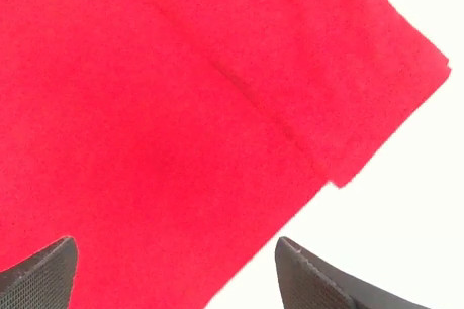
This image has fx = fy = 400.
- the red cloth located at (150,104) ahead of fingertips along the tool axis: 15.3 centimetres
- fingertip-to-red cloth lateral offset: left 2.0 centimetres
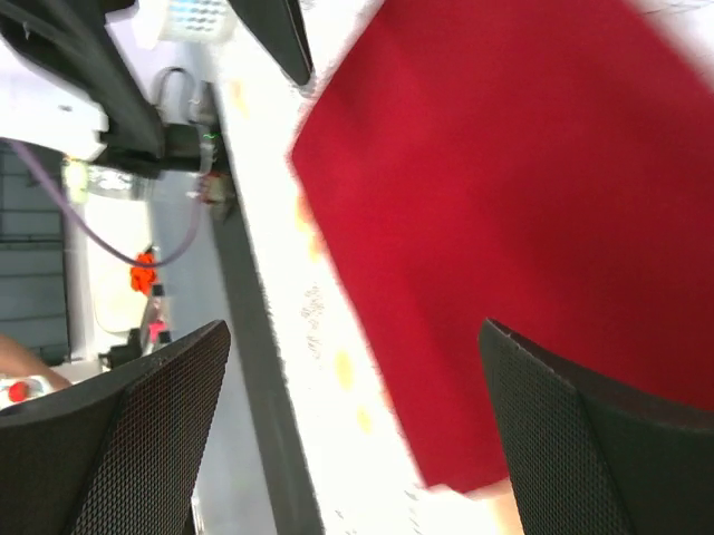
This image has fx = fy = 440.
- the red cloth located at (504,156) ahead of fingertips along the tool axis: 7.8 centimetres
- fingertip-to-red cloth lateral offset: right 6.4 centimetres
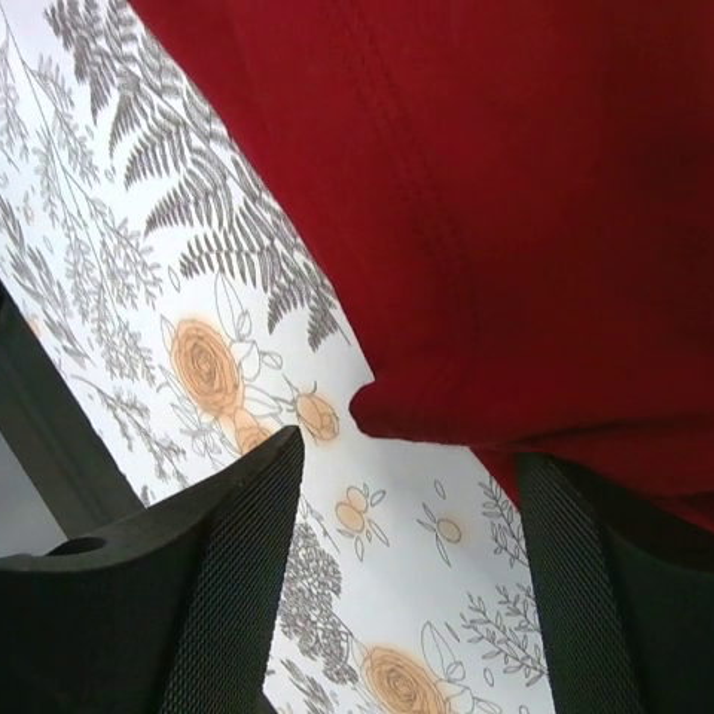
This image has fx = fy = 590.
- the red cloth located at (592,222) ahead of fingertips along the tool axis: 1.0 centimetres
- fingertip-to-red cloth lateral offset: right 3.5 centimetres
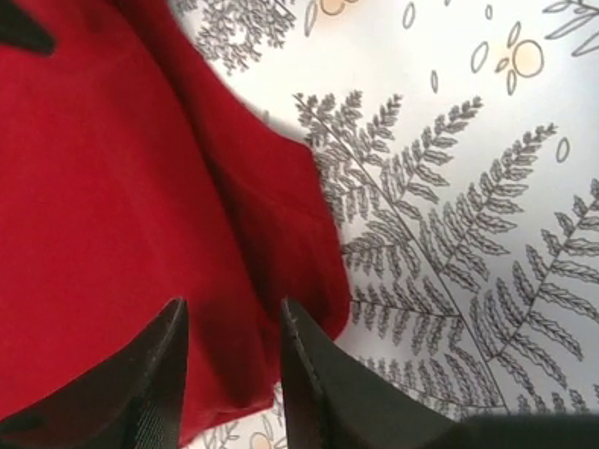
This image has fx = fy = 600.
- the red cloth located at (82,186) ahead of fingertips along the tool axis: 7.5 centimetres
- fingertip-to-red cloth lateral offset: left 5.7 centimetres
